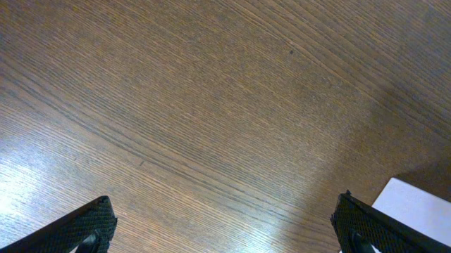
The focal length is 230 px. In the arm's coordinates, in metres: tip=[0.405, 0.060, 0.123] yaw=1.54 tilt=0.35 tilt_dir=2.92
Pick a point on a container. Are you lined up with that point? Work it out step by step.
Container: pixel (417, 206)
Spot straight below the gripper: (215, 146)
Offset right in the picture ≈ 0.184 m
Offset up in the picture ≈ -0.051 m
Picture right, in the arm's axes = (cos(yaw), sin(yaw)) = (cos(1.54), sin(1.54)) = (0.031, 1.000)
Picture up, in the arm's axes = (-sin(yaw), cos(yaw)) = (-1.000, 0.031)
Move = offset right × picture right + offset up × picture up = 0.184 × (0.031, 1.000) + (-0.051) × (-1.000, 0.031) = (0.057, 0.182) m
Target = tip + move = (0.405, 0.060) + (0.057, 0.182) = (0.462, 0.242) m
Length of the move = √(0.057² + 0.182²) = 0.191 m
Lined up (within 0.02 m)? 0.191 ≥ 0.02, so no
